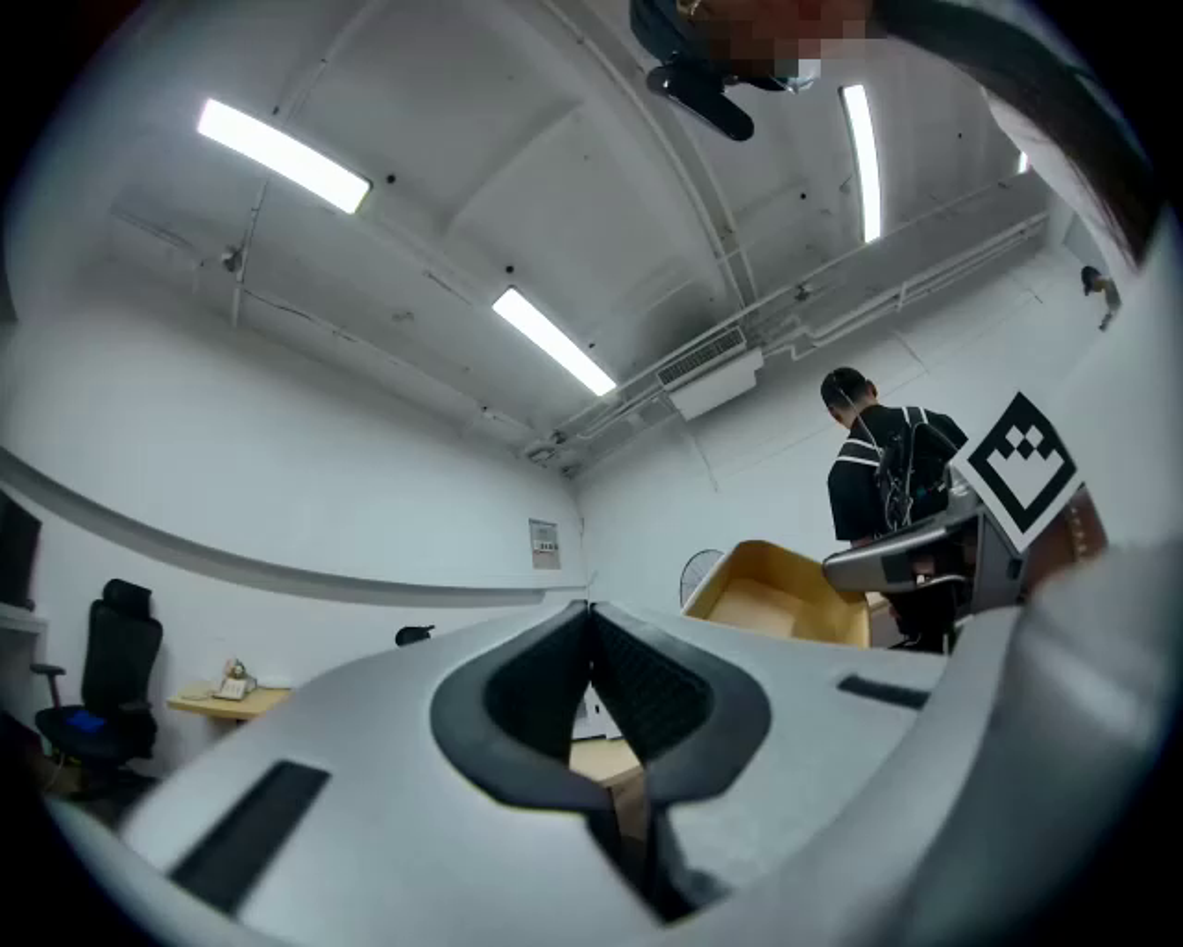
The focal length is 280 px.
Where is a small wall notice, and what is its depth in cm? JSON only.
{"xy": [542, 542], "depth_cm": 310.9}
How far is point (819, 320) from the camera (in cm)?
208.4
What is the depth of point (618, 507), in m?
3.54
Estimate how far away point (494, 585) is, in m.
2.38
